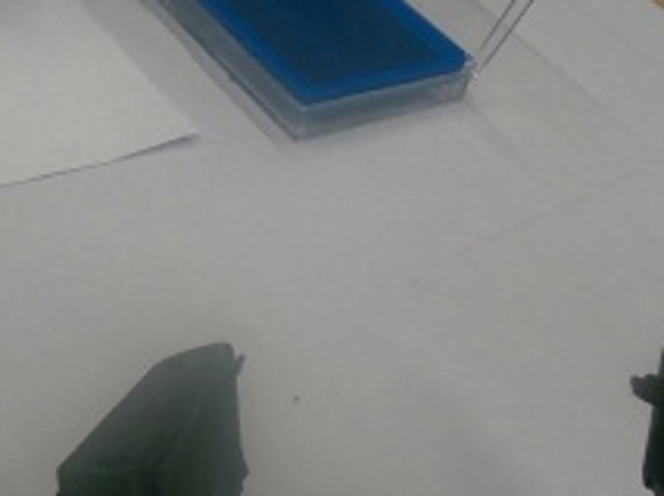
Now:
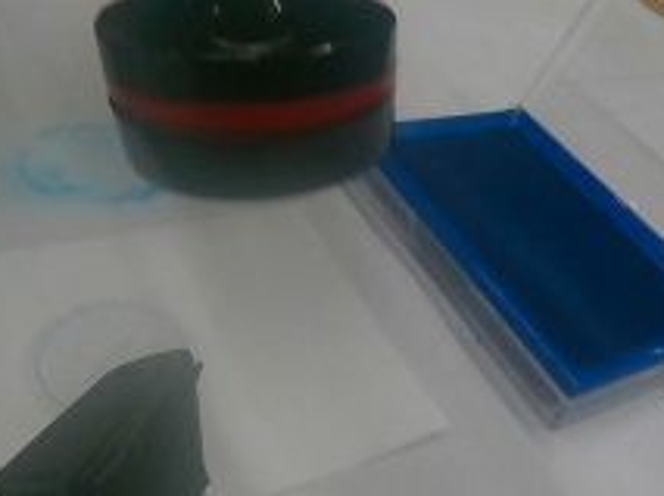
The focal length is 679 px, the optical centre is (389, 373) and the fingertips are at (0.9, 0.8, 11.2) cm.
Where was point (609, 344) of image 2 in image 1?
[341, 67]
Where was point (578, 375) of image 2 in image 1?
[310, 89]
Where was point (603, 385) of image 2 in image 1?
[334, 97]
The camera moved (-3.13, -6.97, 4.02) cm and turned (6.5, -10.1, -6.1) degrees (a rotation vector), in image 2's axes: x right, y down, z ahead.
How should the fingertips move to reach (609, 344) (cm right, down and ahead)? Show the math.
In image 1: (341, 67)
Lens distortion: small
Without the rotation = (341, 67) rotated by (-6.5, 10.1, 6.1) degrees = (488, 157)
Shift in y = 157 - 344 = -187 px
Pixels from centre = 157 - 373 = -216 px
Depth = (focal length × move down - pixels from centre × move ahead) / shift = (679 × (-6.97) - (-216) × 4.02) / (-187) = (-4732.63 - (-868.32)) / (-187) = -3864.31 / (-187) = 20.7 cm
Right of the camera = (x - centre x) × depth / focal length = (609 - 389) × 20.7 / 679 = 6.7 cm
Down from the camera = (y - centre y) × depth / focal length = (344 - 373) × 20.7 / 679 = -0.9 cm
From the fingertips = (right, down, depth) - fingertips = (6.7, -0.9, 20.7) - (0.9, 0.8, 11.2) = (5.8, -1.7, 9.5) cm
If I closed now, would that point be between the fingertips? no
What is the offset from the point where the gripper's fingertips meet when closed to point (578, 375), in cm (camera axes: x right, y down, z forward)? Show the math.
In image 1: (310, 89)
Lens distortion: small
Without the rotation = (310, 89) rotated by (-6.5, 10.1, 6.1) degrees = (456, 176)
Shift in y = 176 - 375 = -199 px
Pixels from centre = 176 - 373 = -197 px
Depth = (focal length × move down - pixels from centre × move ahead) / shift = (679 × (-6.97) - (-197) × 4.02) / (-199) = (-4732.63 - (-791.94)) / (-199) = -3940.69 / (-199) = 19.8 cm
Right of the camera = (x - centre x) × depth / focal length = (578 - 389) × 19.8 / 679 = 5.5 cm
Down from the camera = (y - centre y) × depth / focal length = (375 - 373) × 19.8 / 679 = 0.1 cm
From the fingertips = (right, down, depth) - fingertips = (5.5, 0.1, 19.8) - (0.9, 0.8, 11.2) = (4.6, -0.7, 8.6) cm
If I closed now, would that point be between the fingertips? no
